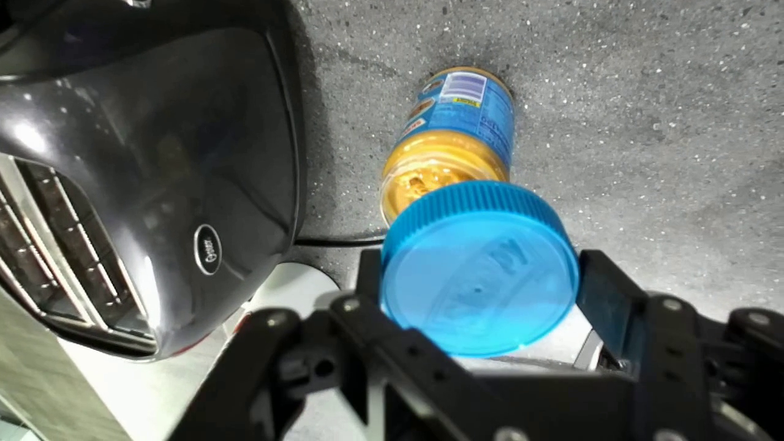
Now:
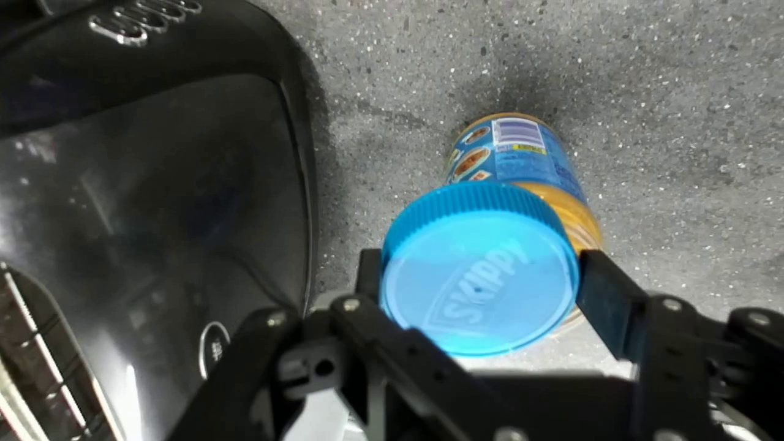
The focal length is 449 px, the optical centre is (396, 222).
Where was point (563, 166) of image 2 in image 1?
[491, 119]
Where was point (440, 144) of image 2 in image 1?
[409, 91]
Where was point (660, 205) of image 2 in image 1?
[600, 156]
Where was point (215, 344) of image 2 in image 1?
[207, 241]
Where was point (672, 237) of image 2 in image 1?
[611, 186]
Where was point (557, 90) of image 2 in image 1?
[509, 48]
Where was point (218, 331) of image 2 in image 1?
[210, 232]
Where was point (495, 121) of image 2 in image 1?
[450, 75]
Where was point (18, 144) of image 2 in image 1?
[58, 82]
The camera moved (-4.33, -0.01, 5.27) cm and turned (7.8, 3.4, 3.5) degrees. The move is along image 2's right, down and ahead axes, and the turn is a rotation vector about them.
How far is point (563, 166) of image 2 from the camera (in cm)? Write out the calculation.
In image 1: (491, 119)
Lens distortion: small
With the camera's turn undone = (491, 119) rotated by (-7.8, -3.4, -3.5) degrees = (457, 178)
Parallax in x = 457 - 563 = -106 px
Pixels from centre = 457 - 396 = 61 px
Depth = (focal length * move right - pixels from centre * move ahead) / parallax = (449 * (-4.33) - 61 * 5.27) / (-106) = (-1944.17 - 321.47) / (-106) = -2265.64 / (-106) = 21.4 cm
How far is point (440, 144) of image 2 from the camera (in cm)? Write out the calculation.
In image 1: (409, 91)
Lens distortion: small
With the camera's turn undone = (409, 91) rotated by (-7.8, -3.4, -3.5) degrees = (376, 155)
Parallax in x = 376 - 440 = -64 px
Pixels from centre = 376 - 396 = -20 px
Depth = (focal length * move right - pixels from centre * move ahead) / parallax = (449 * (-4.33) - (-20) * 5.27) / (-64) = (-1944.17 - (-105.4)) / (-64) = -1838.77 / (-64) = 28.7 cm
